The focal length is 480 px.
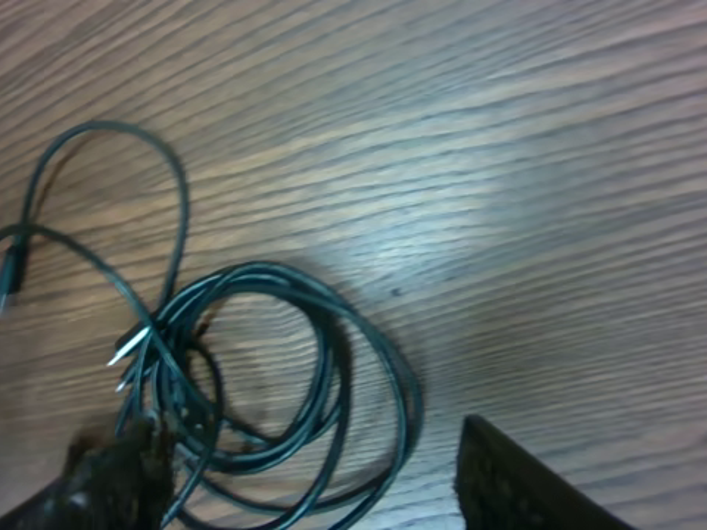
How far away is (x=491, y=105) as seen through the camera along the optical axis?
0.700 feet

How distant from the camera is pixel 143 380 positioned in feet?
0.81

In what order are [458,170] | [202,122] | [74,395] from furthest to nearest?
[74,395]
[202,122]
[458,170]

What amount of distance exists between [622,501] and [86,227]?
0.29 meters

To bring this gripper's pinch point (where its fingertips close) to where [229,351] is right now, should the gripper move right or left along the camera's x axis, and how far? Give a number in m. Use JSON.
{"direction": "left", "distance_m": 0.058}

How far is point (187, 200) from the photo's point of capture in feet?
0.80

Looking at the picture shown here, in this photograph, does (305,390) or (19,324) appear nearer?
(305,390)

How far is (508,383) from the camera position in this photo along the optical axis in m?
0.22

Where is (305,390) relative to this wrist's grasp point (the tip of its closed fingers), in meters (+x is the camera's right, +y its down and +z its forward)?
(-0.017, 0.028, 0.140)

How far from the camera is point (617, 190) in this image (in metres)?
0.20

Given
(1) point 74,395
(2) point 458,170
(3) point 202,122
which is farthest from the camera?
(1) point 74,395

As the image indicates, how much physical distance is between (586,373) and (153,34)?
267 mm

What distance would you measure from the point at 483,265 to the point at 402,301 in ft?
0.13

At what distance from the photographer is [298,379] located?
0.771 feet

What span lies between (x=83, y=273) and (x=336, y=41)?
0.18 m

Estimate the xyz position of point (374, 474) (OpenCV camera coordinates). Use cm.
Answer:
(1.0, 10.0, 22.9)

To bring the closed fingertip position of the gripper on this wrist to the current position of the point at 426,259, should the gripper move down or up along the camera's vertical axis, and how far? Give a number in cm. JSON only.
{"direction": "up", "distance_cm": 3.7}

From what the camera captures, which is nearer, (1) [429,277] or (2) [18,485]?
(1) [429,277]

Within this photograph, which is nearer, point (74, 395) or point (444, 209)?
point (444, 209)

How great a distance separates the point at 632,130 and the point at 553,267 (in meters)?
0.06

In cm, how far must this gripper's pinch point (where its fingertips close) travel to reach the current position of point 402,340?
13.3

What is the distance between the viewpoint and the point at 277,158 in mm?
233

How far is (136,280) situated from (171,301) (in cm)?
2.7

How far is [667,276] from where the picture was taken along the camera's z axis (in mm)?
203

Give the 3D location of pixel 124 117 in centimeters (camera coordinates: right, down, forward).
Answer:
(-12.4, -8.0, 24.9)

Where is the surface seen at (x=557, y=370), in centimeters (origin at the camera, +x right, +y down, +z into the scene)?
(8.8, 4.6, 21.2)

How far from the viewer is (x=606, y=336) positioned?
20.8cm
